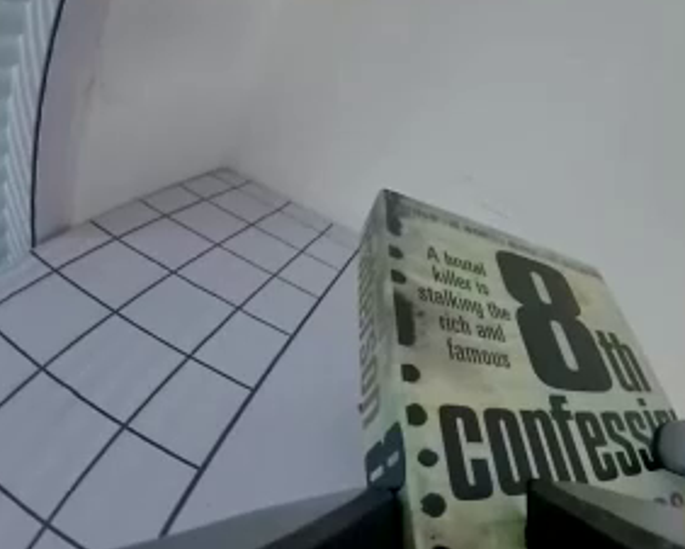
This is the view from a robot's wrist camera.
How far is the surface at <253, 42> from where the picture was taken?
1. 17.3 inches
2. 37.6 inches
1
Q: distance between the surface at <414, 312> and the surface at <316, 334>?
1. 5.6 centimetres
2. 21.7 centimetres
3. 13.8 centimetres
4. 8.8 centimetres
2
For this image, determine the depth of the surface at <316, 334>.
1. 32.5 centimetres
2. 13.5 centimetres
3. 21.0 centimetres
1
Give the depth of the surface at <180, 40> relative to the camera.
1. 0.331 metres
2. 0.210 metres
1
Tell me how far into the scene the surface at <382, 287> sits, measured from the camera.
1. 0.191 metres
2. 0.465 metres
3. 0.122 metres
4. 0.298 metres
3
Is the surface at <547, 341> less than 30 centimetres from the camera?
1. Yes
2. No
1
